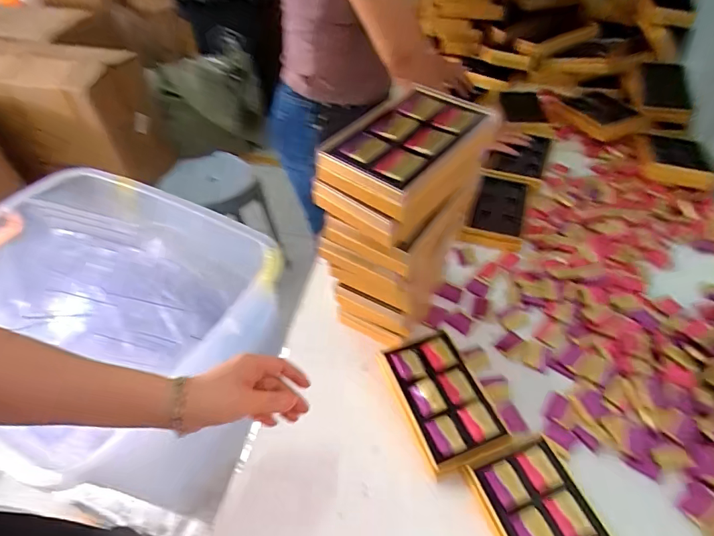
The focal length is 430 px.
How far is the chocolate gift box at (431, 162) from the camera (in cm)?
43.6
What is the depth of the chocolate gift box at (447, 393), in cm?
54.6
